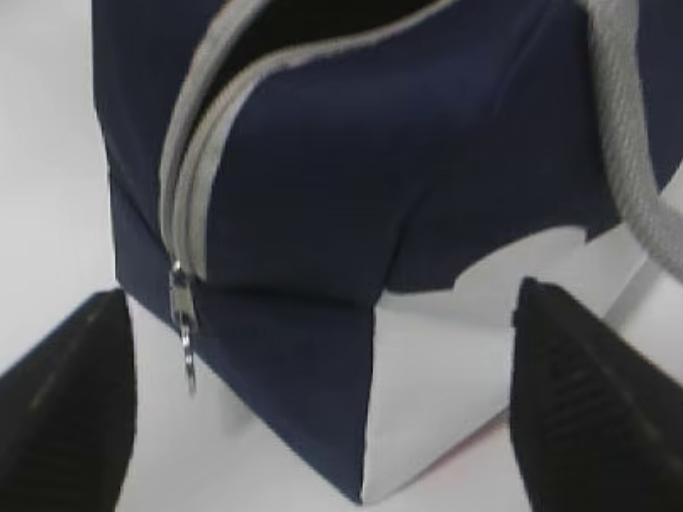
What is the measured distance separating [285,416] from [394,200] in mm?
113

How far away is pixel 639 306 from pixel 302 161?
214 millimetres

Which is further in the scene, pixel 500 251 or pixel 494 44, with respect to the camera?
pixel 500 251

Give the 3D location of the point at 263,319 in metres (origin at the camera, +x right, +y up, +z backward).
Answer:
(-0.023, -0.018, -0.246)

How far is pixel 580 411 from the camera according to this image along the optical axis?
0.318 ft

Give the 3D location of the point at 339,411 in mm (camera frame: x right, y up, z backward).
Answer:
(-1, -48, -267)

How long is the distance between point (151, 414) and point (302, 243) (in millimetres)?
145

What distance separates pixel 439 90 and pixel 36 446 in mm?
117

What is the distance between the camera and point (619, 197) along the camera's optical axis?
213 millimetres

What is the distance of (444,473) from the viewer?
0.305 meters

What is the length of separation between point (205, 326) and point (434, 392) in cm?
7.6

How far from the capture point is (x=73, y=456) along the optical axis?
0.313 ft

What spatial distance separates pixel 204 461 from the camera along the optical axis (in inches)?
12.16

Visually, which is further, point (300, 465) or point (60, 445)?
point (300, 465)

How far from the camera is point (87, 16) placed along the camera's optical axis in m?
0.483

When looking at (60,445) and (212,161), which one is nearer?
(60,445)

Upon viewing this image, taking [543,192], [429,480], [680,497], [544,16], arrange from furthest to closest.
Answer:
[429,480] → [543,192] → [544,16] → [680,497]

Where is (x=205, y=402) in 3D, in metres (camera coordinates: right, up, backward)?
(-0.052, -0.055, -0.324)

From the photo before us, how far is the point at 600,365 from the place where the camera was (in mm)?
95

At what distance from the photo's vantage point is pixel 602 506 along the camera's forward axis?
92 millimetres

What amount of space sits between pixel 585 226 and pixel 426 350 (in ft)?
0.200

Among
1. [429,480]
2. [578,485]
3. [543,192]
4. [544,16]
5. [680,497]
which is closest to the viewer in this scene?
[680,497]

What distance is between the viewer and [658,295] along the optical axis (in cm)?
35.1
